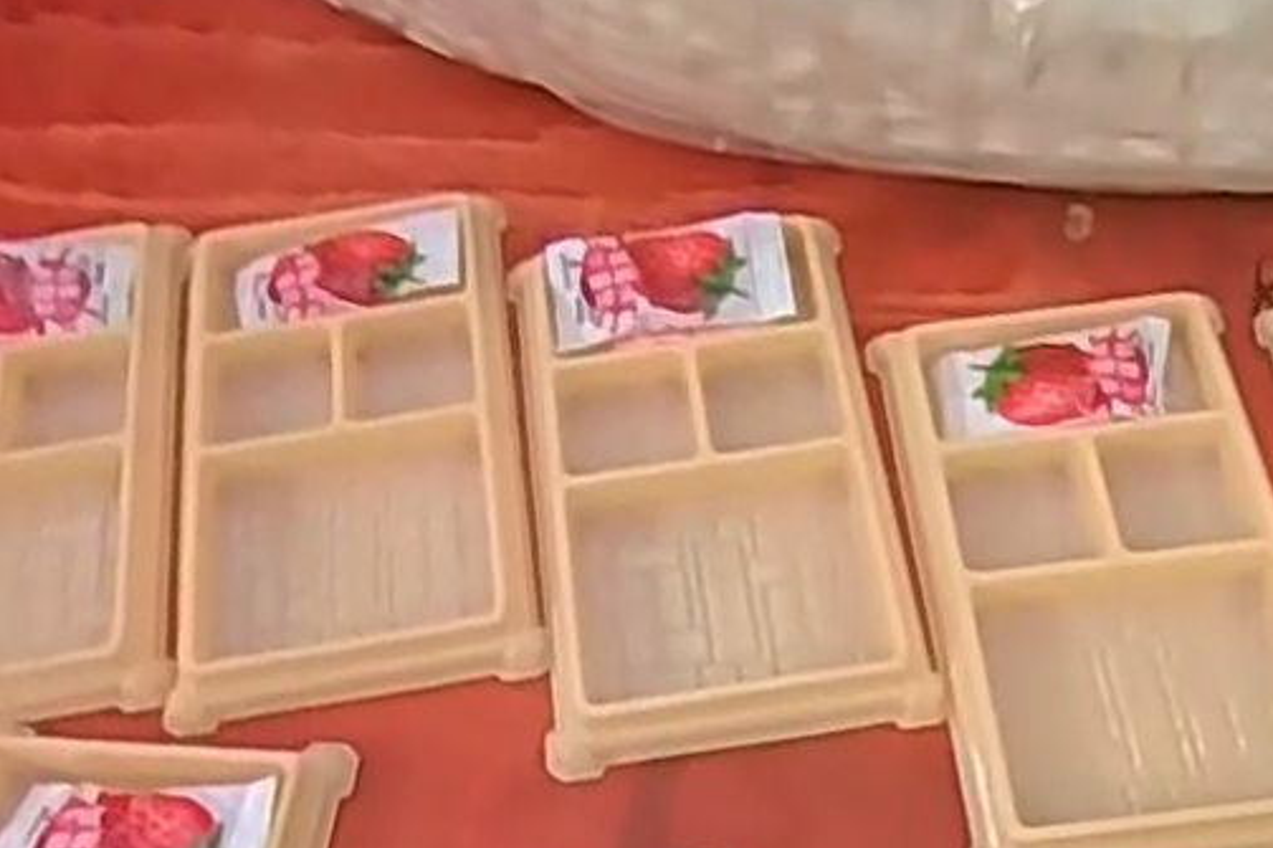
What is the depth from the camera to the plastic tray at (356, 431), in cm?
38.2
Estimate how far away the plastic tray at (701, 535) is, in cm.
36.9
